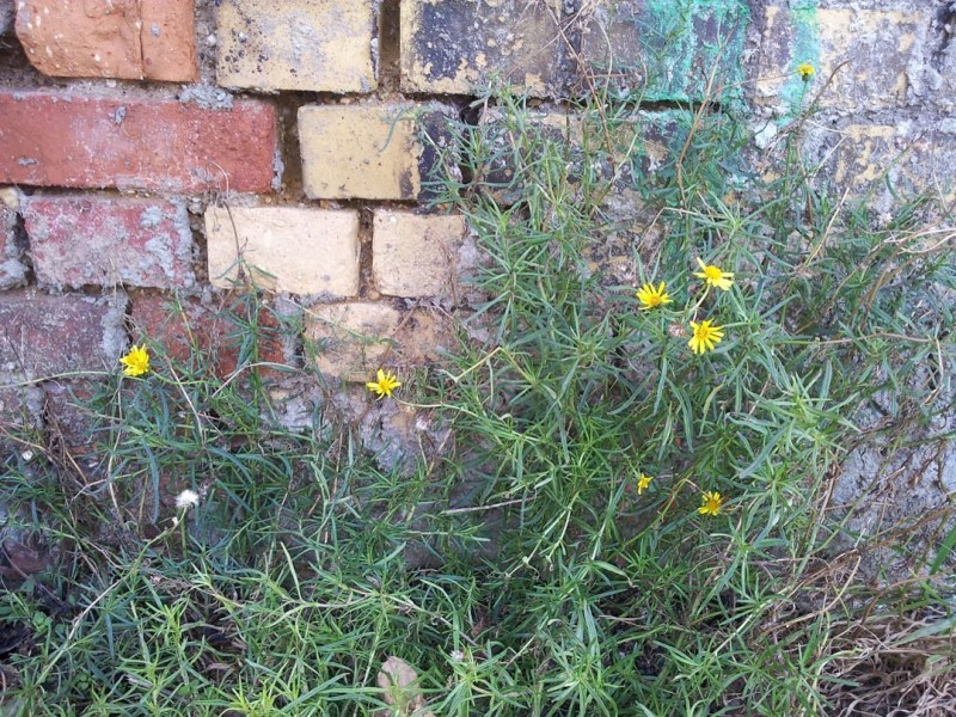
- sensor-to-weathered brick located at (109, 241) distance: 892 millimeters
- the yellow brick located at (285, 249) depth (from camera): 891 millimeters
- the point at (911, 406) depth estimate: 838 millimeters
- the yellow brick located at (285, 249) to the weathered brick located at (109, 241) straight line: 127 millimeters
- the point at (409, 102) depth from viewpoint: 871 millimeters
